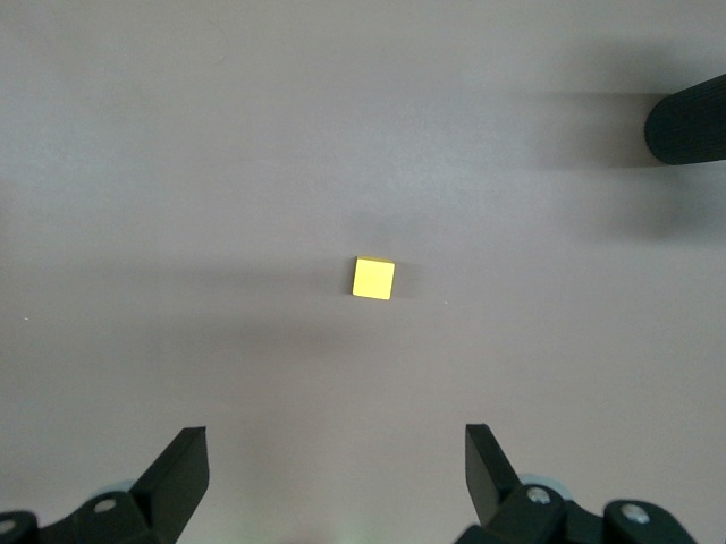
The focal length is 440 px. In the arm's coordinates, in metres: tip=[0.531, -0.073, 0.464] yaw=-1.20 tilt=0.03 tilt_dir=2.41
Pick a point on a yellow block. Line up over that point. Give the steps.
Yellow block: at (374, 272)
Spot straight below the gripper: (362, 278)
Gap right in the picture ≈ 0.017 m
Gap up in the picture ≈ 0.007 m
Picture right, in the arm's axes = (cos(yaw), sin(yaw)) = (cos(-1.20), sin(-1.20)) = (0.362, -0.932)
Picture up, in the arm's axes = (-sin(yaw), cos(yaw)) = (0.932, 0.362)
Move = gap right × picture right + gap up × picture up = 0.017 × (0.362, -0.932) + 0.007 × (0.932, 0.362) = (0.013, -0.013) m
Target = tip + move = (0.531, -0.073) + (0.013, -0.013) = (0.544, -0.086) m
Distance to move = √(0.013² + (-0.013)²) = 0.018 m
Lined up before moving (within 0.02 m)? 0.018 < 0.02, so yes
